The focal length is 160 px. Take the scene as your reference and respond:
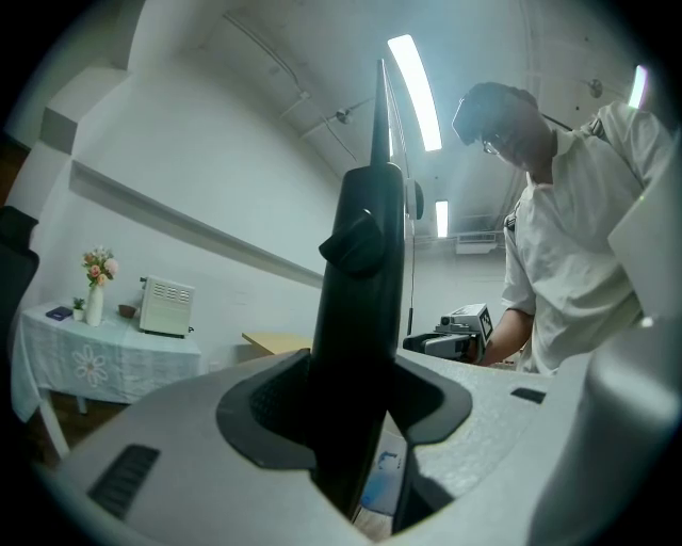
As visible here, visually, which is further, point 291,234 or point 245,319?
point 291,234

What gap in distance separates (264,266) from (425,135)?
7.058 ft

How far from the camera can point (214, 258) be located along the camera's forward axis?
1.105m

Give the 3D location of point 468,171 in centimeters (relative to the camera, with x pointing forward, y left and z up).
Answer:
(201.9, -206.7, 170.2)

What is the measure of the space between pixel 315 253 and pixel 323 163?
4.512 ft

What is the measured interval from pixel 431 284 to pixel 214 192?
15.797ft

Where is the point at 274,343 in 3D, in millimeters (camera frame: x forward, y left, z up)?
(1155, 550, -559)

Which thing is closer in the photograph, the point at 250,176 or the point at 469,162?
the point at 250,176

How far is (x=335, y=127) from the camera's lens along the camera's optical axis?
159.5 cm

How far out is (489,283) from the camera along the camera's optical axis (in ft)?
11.249

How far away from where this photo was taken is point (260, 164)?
4.363 feet

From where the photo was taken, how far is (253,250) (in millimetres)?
1388

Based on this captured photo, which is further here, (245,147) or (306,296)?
(306,296)

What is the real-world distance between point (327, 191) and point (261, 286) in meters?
1.651

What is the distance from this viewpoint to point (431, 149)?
142.4 centimetres

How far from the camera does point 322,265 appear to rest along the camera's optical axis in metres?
2.189

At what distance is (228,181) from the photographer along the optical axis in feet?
3.603

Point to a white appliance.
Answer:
(165,306)
